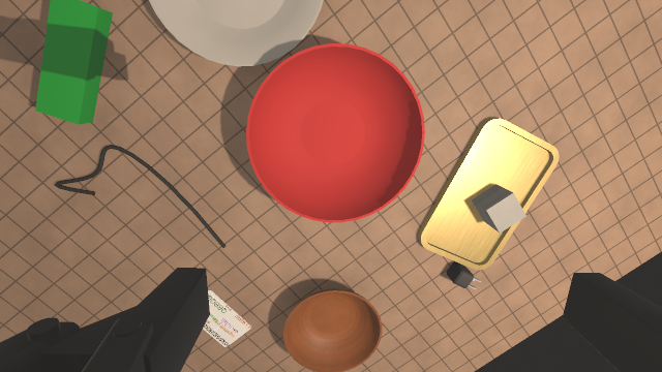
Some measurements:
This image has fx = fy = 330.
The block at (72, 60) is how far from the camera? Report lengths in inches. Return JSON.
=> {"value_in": 13.7}
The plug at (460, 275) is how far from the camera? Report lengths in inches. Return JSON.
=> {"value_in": 17.9}
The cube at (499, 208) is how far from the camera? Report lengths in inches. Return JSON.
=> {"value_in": 16.4}
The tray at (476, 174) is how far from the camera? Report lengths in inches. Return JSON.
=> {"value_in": 17.4}
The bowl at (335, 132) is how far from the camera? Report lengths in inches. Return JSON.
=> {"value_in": 16.2}
